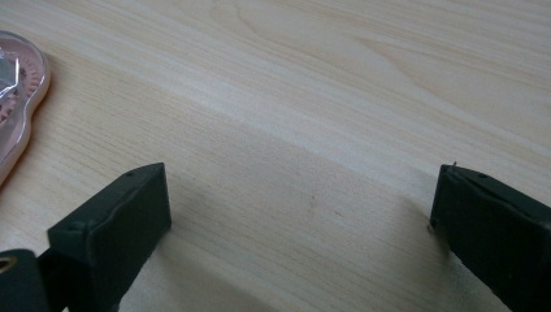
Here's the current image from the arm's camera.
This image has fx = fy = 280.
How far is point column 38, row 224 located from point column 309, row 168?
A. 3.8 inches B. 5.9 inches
A
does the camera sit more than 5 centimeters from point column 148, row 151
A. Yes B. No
A
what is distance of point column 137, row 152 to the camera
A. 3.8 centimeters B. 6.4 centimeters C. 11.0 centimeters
C
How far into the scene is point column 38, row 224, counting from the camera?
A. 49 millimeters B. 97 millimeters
B
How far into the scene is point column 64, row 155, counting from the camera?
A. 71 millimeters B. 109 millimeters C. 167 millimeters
B
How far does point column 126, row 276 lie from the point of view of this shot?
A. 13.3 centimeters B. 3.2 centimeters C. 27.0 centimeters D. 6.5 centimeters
D
